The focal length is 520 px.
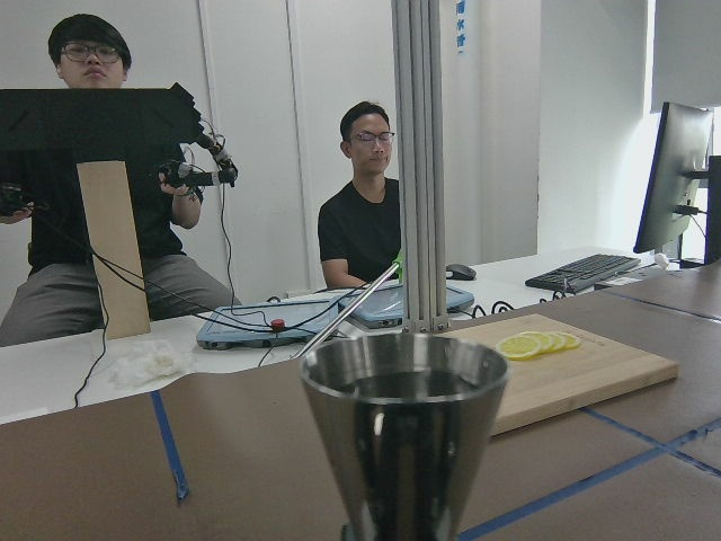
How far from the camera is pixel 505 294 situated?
4.531 feet

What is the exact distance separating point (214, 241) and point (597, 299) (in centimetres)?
198.7

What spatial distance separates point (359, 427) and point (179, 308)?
1439 mm

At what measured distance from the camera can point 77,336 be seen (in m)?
1.23

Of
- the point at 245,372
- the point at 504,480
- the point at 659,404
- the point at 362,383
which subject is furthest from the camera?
the point at 245,372

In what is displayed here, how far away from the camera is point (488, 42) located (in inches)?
102.94

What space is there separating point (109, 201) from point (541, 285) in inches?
43.05

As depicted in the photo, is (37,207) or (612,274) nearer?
(37,207)

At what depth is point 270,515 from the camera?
0.42 metres

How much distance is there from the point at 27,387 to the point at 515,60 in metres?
2.40

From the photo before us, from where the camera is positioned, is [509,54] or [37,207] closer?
[37,207]

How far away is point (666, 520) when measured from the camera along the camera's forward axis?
0.39 meters

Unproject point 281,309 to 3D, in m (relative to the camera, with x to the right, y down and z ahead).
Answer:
(-0.190, 0.086, 1.244)

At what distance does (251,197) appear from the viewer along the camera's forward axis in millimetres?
2608

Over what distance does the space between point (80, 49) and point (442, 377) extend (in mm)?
1531

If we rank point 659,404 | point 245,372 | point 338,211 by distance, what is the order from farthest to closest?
point 338,211, point 245,372, point 659,404

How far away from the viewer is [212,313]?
1.24 meters

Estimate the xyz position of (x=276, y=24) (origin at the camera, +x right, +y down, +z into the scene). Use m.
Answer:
(-0.406, -1.197, 2.515)

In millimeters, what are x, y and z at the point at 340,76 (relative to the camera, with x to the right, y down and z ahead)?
(-105, -1023, 2717)

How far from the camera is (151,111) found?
1146 mm

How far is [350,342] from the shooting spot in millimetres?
153

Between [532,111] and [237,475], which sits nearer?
[237,475]

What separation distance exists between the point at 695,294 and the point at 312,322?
28.95 inches
